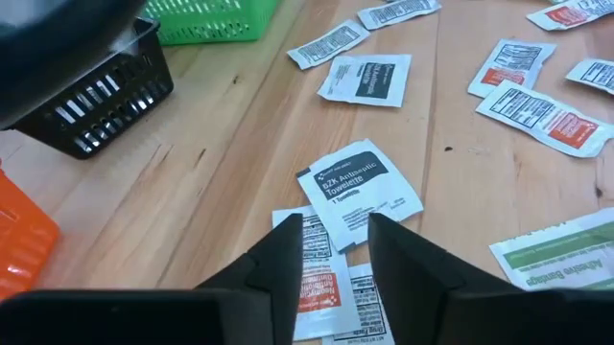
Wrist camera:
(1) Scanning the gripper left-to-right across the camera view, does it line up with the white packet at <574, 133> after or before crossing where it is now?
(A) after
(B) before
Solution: A
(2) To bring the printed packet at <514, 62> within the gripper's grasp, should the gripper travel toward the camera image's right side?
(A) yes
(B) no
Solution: A
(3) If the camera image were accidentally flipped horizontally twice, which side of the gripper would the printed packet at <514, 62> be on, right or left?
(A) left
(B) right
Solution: B
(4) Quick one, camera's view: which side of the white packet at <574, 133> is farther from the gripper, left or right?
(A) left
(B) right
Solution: B
